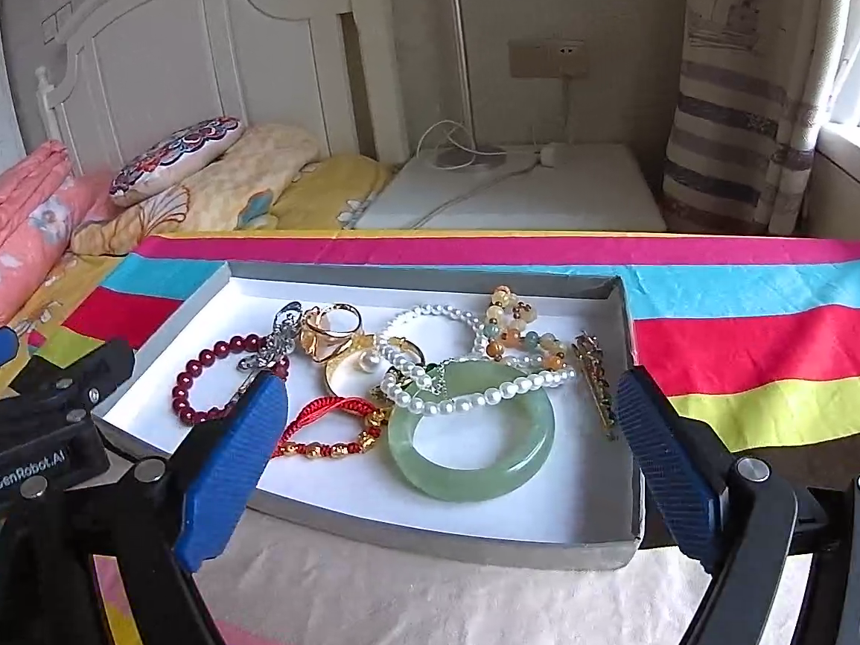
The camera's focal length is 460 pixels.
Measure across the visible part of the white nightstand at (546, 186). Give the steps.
Real span ≈ 50.1 cm
Edge pixels: (387, 185), (647, 188)
Span in the image = √((647 − 387)² + (188 − 185)²) = 260 px
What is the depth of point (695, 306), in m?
0.275
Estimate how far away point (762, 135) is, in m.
0.591
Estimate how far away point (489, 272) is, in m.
0.283
